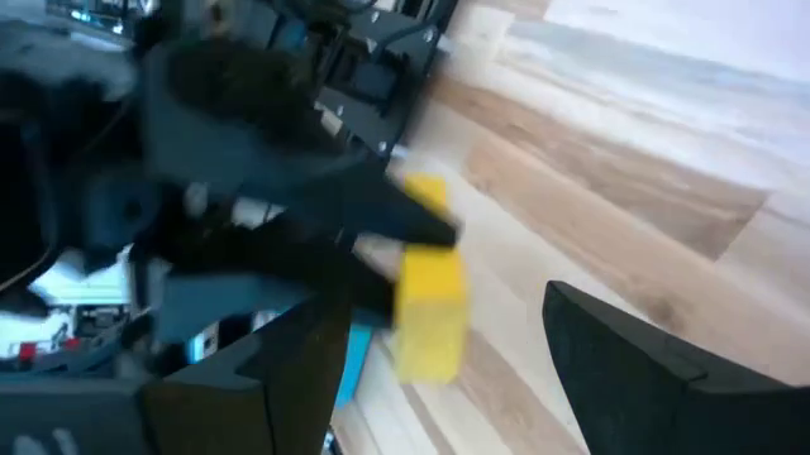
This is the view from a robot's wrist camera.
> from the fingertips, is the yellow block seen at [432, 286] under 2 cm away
Yes.
